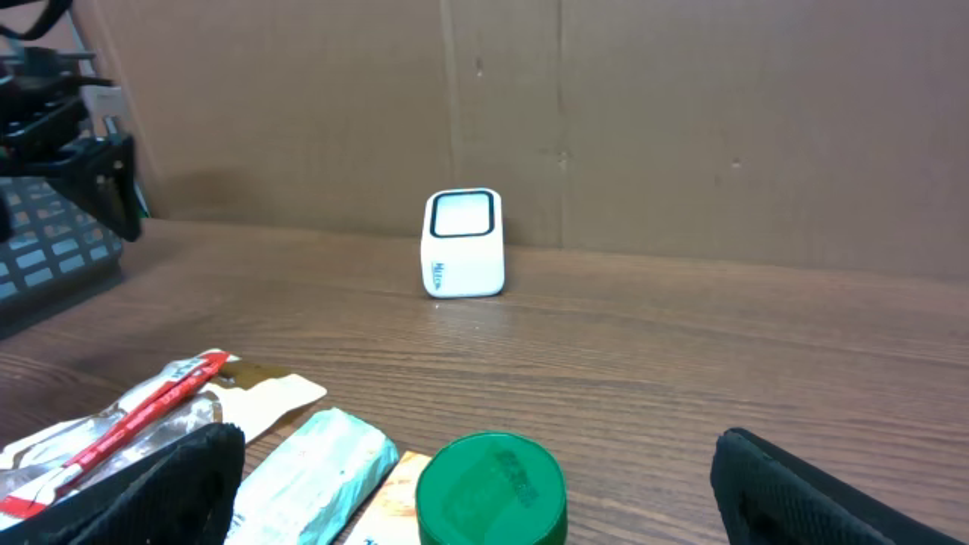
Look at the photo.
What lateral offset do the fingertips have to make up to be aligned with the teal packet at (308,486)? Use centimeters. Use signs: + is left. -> +10.4
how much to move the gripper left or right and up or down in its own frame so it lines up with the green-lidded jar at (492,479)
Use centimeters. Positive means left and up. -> (-0.5, -10.3)
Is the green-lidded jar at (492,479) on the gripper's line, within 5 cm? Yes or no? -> No.
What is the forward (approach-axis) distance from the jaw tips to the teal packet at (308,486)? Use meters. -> 0.139
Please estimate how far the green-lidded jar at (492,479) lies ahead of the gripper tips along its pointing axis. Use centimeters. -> 8.7
